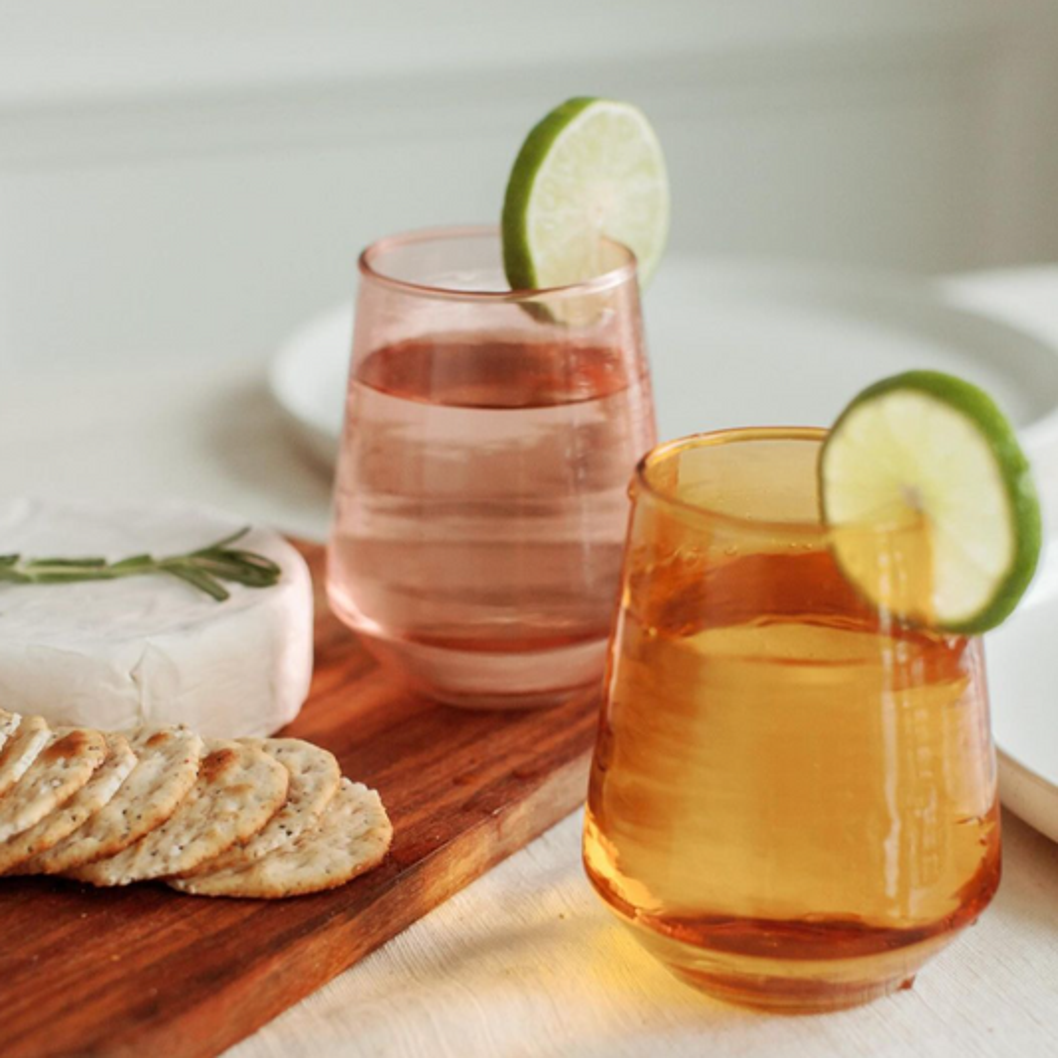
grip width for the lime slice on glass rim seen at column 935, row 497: 2 inches
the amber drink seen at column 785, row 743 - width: 3 inches
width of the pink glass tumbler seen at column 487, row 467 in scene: 3 inches
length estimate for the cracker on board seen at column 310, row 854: 2 inches
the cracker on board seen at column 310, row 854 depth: 22 inches
